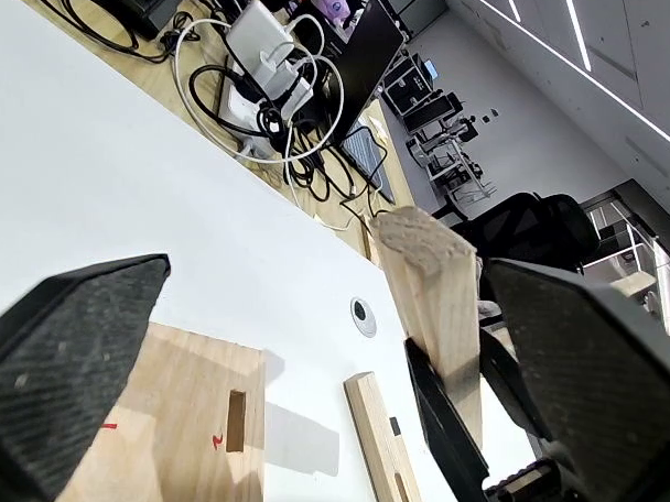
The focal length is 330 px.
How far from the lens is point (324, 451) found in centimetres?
28.7

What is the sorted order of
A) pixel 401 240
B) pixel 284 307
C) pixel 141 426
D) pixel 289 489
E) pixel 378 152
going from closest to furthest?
pixel 401 240 → pixel 141 426 → pixel 289 489 → pixel 284 307 → pixel 378 152

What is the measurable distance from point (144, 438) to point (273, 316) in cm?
16.0

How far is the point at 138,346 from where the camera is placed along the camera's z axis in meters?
0.075

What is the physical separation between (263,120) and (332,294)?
234mm

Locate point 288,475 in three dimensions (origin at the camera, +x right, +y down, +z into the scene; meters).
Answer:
(-0.035, 0.170, 0.249)

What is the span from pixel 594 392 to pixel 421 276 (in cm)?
6.4

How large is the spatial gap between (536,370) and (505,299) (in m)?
0.018

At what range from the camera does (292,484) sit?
0.815 feet

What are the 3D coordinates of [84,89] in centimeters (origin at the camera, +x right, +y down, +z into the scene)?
(-20.8, -13.4, 27.4)

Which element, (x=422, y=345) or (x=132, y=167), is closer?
(x=422, y=345)

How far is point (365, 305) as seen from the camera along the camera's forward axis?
47.5 centimetres

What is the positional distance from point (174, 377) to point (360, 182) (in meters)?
0.631

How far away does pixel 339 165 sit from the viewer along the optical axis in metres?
0.710

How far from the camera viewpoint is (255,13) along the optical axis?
1.435 feet

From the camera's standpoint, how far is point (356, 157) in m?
0.781

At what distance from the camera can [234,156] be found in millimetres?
408

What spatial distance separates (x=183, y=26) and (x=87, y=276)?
51.7cm

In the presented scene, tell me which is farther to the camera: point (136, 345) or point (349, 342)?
point (349, 342)

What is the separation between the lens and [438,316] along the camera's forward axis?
12.7 centimetres

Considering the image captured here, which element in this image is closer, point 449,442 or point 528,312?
point 528,312

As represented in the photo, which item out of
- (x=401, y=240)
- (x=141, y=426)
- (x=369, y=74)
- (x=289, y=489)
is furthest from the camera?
(x=369, y=74)

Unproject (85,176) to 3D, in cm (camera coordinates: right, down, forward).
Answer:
(-18.0, -5.3, 23.8)
